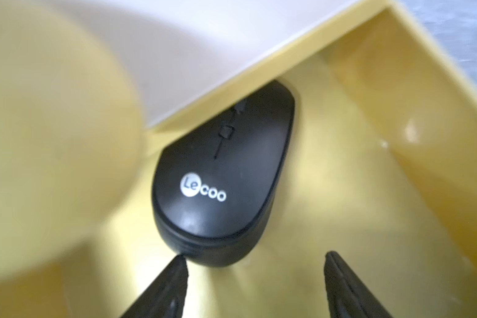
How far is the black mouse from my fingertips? 4.5 cm
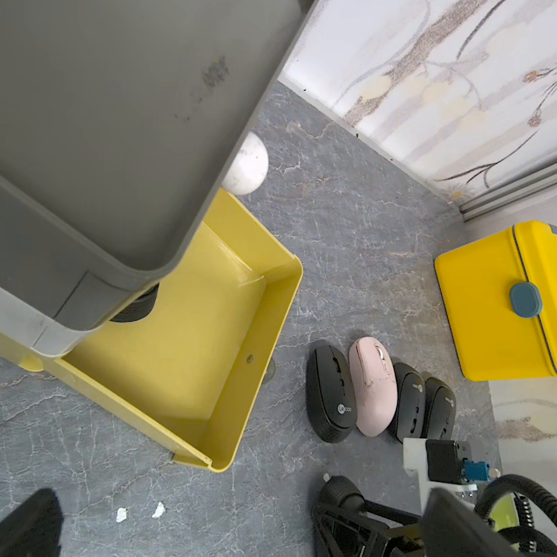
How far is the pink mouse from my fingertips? 38.5 cm
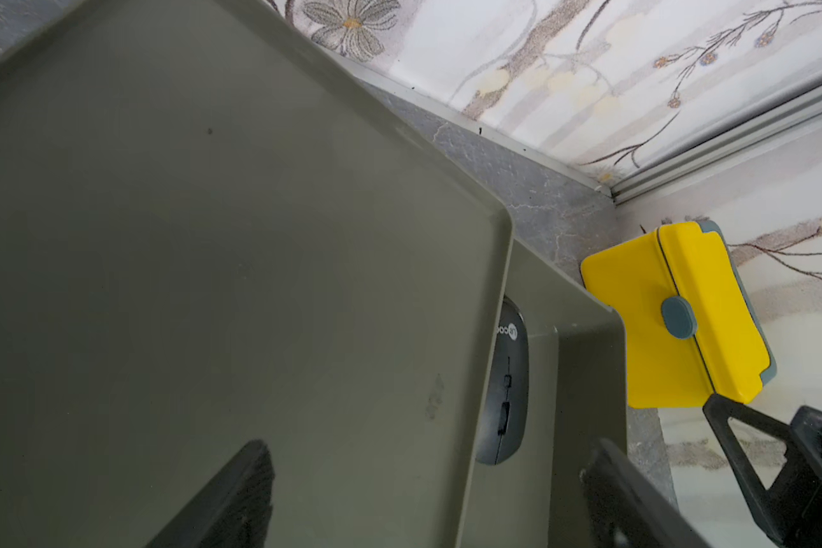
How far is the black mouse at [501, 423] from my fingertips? 15.9 cm
